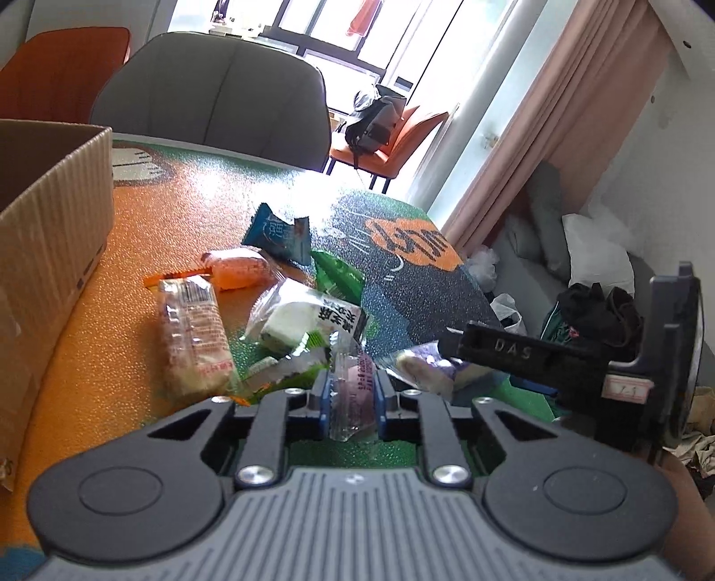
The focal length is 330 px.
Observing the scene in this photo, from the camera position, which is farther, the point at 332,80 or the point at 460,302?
the point at 332,80

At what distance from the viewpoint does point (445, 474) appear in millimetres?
60

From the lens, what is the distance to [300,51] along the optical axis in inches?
89.98

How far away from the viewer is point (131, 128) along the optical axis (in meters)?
0.434

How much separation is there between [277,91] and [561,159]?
6.246 ft

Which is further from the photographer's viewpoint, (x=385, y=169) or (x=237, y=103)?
(x=385, y=169)

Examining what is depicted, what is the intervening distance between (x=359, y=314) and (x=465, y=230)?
173.3cm

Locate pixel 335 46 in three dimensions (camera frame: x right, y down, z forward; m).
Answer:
(-0.174, -2.215, 2.306)

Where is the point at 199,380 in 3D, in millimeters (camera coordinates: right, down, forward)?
(-78, 41, 151)

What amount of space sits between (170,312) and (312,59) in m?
3.071

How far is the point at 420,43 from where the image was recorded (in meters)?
2.219

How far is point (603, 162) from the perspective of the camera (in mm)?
1619

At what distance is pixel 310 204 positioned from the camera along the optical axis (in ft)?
1.260

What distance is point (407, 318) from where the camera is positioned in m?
0.297

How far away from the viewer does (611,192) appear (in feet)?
5.525

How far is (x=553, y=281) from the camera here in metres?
1.578

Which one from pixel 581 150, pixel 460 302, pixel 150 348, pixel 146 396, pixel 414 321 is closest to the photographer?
pixel 146 396

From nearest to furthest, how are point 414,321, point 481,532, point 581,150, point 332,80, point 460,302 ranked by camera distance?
1. point 481,532
2. point 414,321
3. point 460,302
4. point 581,150
5. point 332,80

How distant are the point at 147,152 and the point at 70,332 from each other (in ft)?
0.945

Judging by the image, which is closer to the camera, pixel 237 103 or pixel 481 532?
pixel 481 532

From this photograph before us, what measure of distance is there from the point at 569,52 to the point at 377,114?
112.4cm

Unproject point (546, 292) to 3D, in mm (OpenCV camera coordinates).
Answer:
(963, -33, 1482)

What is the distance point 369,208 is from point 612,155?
7.237ft
